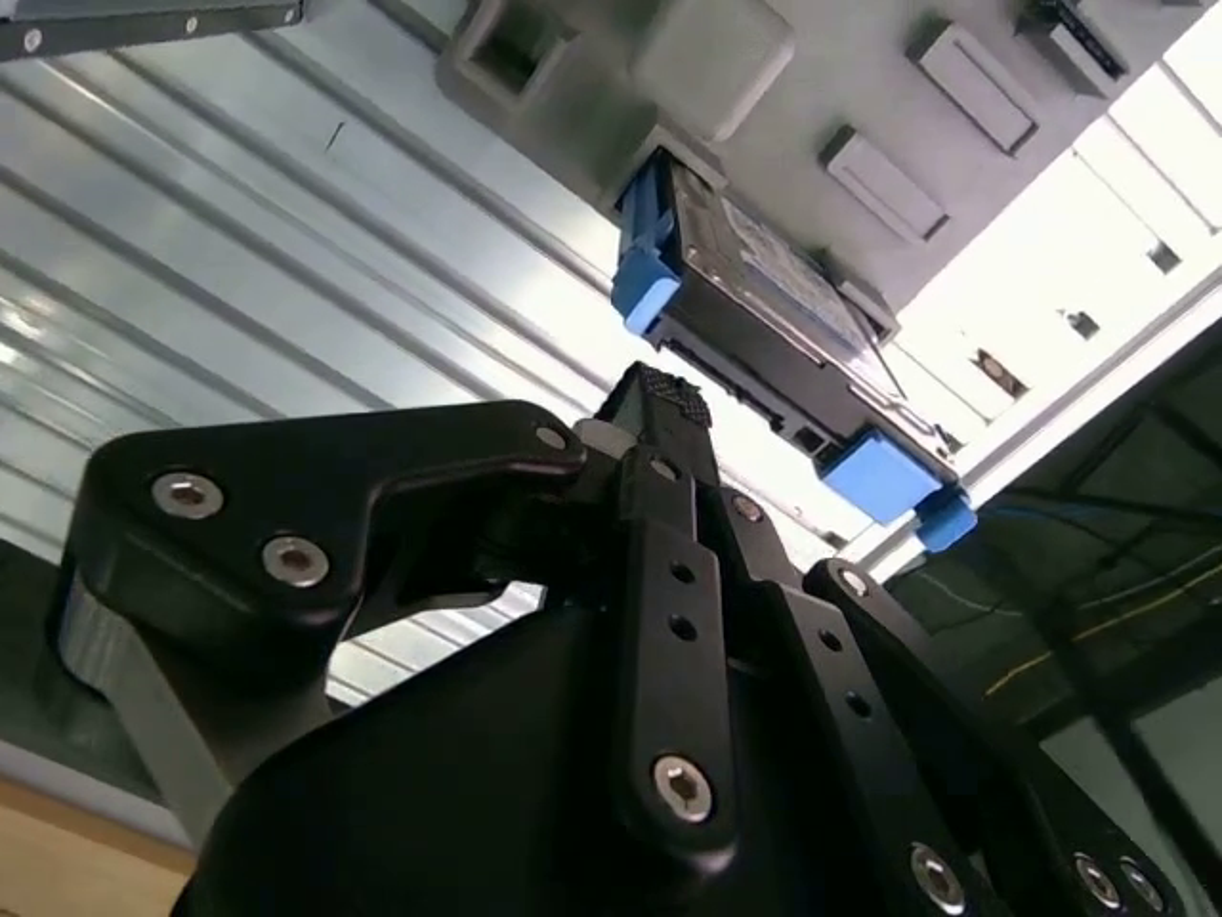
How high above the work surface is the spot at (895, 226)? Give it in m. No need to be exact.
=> 0.02
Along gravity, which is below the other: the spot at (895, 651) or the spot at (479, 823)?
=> spot at (895, 651)
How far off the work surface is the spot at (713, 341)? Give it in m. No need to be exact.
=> 0.16
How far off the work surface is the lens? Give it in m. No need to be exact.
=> 0.33
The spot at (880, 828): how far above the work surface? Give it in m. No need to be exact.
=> 0.29
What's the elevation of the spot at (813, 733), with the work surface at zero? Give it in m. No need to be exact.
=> 0.28
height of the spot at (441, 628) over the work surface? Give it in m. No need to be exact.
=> 0.00
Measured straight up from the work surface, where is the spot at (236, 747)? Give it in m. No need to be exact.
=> 0.29
